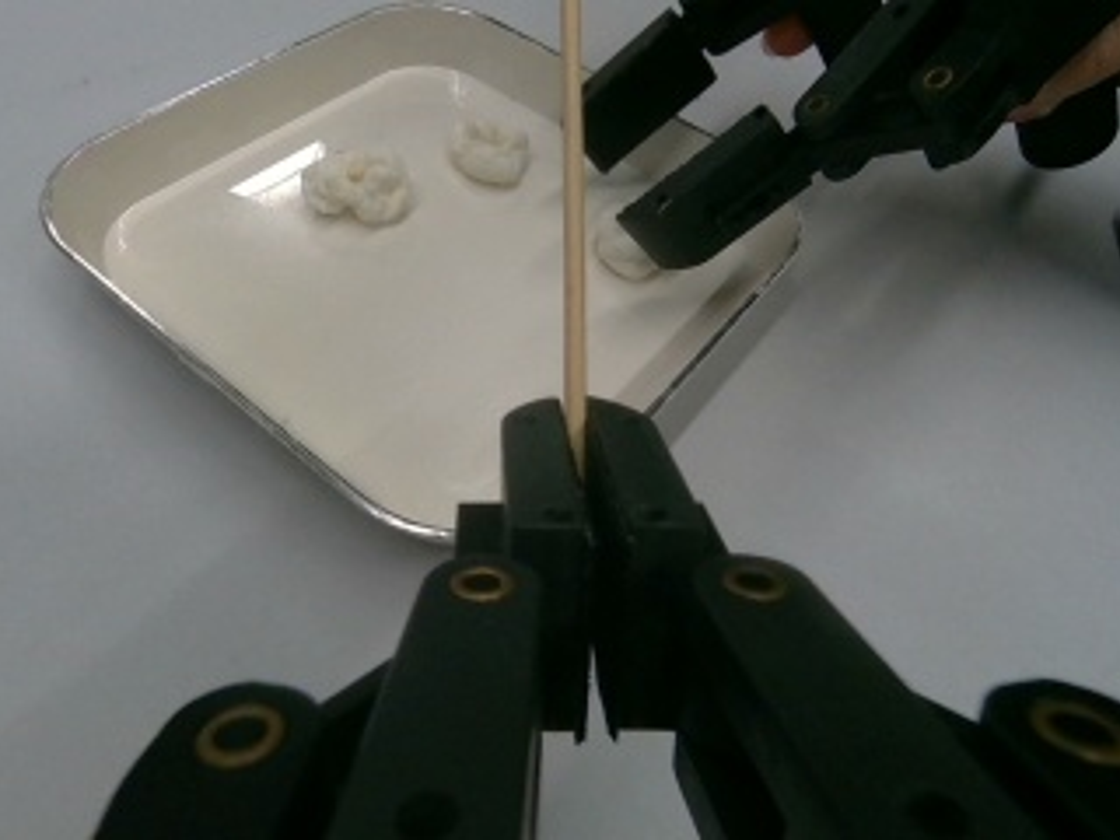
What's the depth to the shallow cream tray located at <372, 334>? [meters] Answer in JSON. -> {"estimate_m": 0.184}
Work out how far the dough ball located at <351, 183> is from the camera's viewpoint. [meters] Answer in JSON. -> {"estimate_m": 0.200}
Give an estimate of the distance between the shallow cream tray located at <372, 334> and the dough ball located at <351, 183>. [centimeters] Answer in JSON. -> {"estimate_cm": 4.5}
